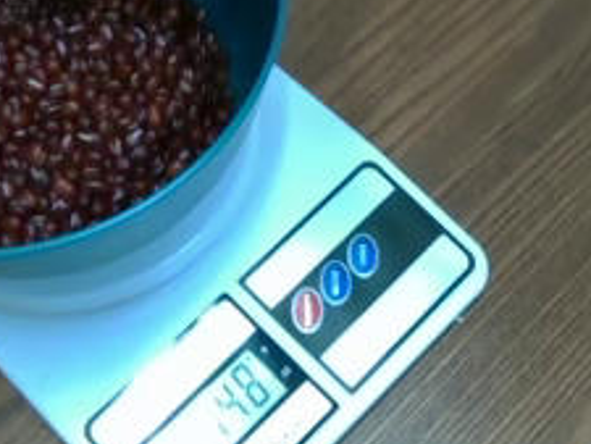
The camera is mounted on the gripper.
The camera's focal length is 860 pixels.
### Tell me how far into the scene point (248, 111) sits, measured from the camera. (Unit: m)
Roughly 0.23 meters

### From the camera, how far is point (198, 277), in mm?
Roughly 299 millimeters

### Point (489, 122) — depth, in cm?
Roughly 35 centimeters

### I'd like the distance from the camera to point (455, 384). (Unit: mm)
Roughly 306 millimeters

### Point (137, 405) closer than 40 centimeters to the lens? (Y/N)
Y

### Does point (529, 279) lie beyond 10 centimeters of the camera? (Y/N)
Y

